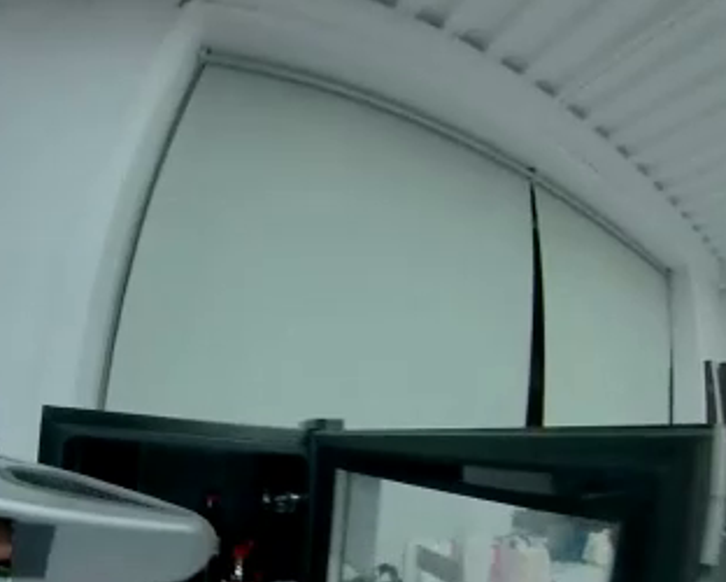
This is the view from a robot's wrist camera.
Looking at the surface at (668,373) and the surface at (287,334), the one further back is the surface at (668,373).
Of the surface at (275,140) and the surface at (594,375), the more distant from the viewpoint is the surface at (594,375).
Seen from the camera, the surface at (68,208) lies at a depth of 3ft.
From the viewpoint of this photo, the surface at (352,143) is 5ft away.
